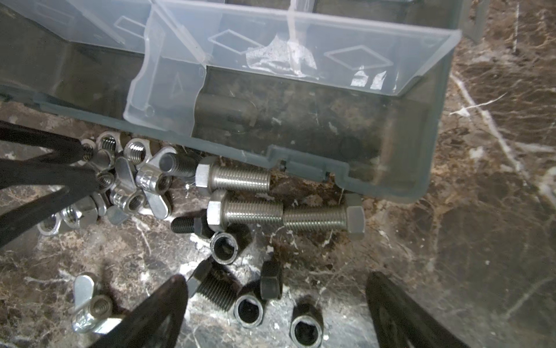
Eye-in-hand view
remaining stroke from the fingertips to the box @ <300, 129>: 8.1 cm
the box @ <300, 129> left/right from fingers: 1.8 cm to the right
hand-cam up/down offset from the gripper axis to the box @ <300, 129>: 4.9 cm up
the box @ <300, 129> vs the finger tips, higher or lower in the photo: higher
